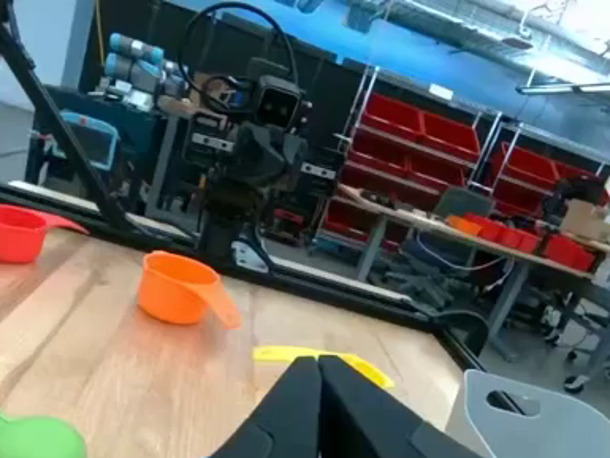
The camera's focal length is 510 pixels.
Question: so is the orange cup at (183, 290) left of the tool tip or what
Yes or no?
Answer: yes

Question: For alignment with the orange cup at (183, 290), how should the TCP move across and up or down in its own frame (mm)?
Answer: Move 93 millimetres to the left and 129 millimetres down.

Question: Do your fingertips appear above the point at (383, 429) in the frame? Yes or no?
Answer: Yes.

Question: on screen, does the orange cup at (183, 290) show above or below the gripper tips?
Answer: The orange cup at (183, 290) appears above the gripper tips in the camera image.

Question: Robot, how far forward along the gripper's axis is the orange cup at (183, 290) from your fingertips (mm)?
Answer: Still 391 millimetres.

